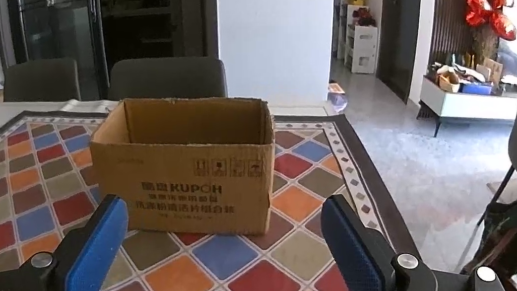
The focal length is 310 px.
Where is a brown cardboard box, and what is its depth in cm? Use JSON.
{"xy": [190, 166], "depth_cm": 35.5}
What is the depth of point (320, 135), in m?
0.662
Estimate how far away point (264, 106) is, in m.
0.453
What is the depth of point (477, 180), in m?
1.469
